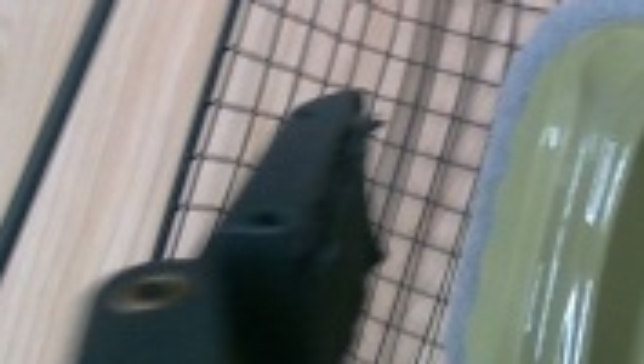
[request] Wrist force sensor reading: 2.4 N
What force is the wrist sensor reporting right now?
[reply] The wrist force sensor reads 2.4 N.
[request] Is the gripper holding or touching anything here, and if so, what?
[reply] Nothing clearly visible
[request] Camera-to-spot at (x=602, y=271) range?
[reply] approx. 16 cm
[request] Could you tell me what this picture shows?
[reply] A blurry close-up shows a dark gripper-like part over a black wire grid on a pale wood surface, with a glossy green object with a greyish-blue edge on the right.
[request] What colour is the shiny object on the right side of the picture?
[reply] Olive green
